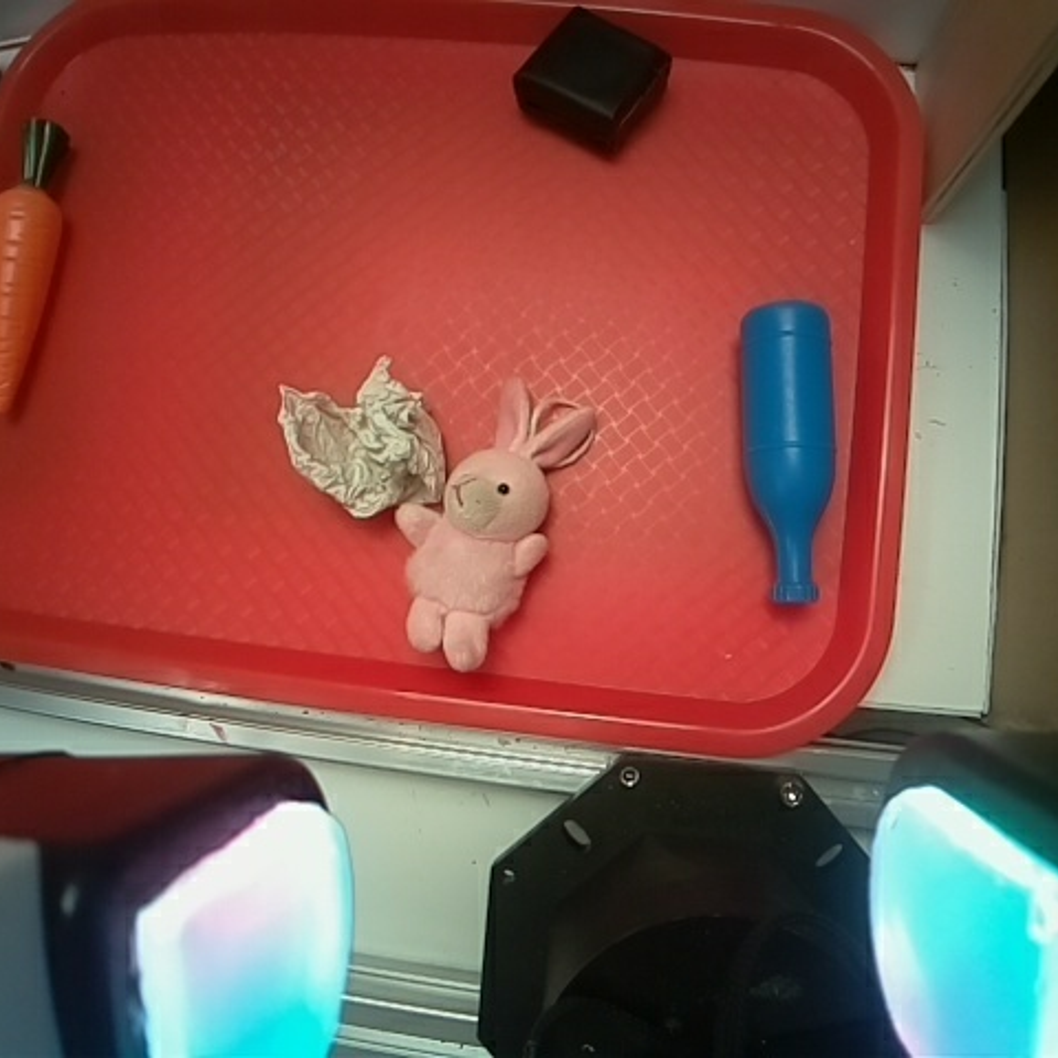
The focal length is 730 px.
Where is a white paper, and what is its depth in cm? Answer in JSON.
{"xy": [364, 437], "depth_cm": 26.0}
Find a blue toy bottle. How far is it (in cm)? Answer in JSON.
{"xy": [787, 437], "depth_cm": 25.7}
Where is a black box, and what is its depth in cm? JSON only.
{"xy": [591, 78], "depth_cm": 27.9}
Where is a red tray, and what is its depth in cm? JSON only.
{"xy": [245, 131], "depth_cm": 30.4}
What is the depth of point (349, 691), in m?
0.27
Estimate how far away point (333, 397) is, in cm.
29.1
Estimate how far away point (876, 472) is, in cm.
27.0
